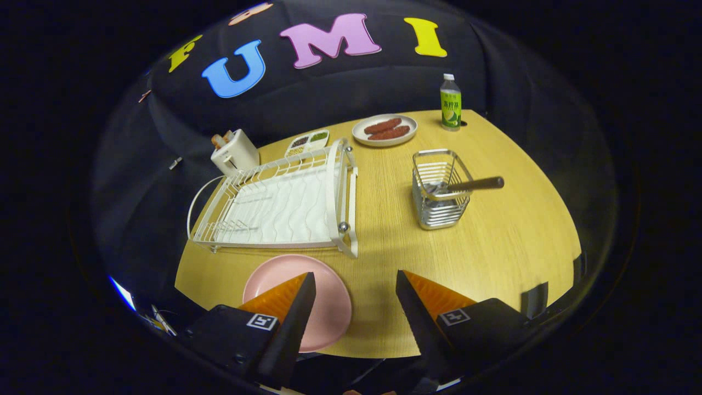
The distance from the camera to the spot at pixel (x=429, y=84) comes out to 21.7 in.
The distance of the spot at pixel (x=483, y=191) from the spot at pixel (x=253, y=116) is about 35.7 in.
The camera is separated from the spot at pixel (x=483, y=191) by 11.5 in.
Going straight from the spot at pixel (x=333, y=130) to the spot at pixel (x=429, y=84) covers 19.3 in.
From the spot at pixel (x=400, y=123) to the spot at pixel (x=273, y=270) it is 23.1 in.
